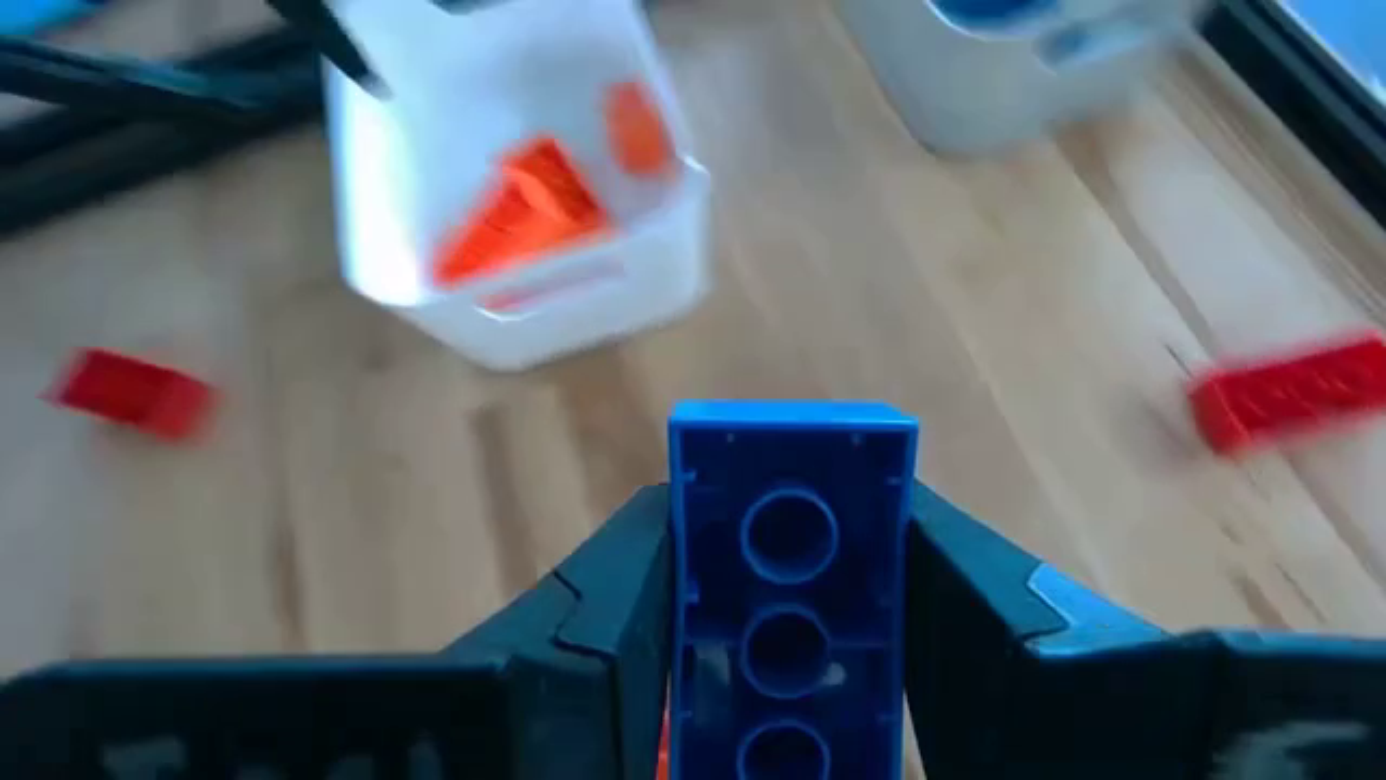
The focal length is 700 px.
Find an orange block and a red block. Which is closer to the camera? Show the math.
Orange block: pixel (637, 133), depth ~ 33.6 cm
Red block: pixel (1272, 399), depth ~ 25.9 cm
Compare the depths: 25.9 < 33.6
Closer: red block
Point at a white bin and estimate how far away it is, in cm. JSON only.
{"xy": [499, 72], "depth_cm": 38.6}
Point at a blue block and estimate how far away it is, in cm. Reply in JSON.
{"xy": [791, 477], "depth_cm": 9.0}
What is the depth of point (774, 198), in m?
0.34
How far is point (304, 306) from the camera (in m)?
0.36
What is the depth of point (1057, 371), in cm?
29.4
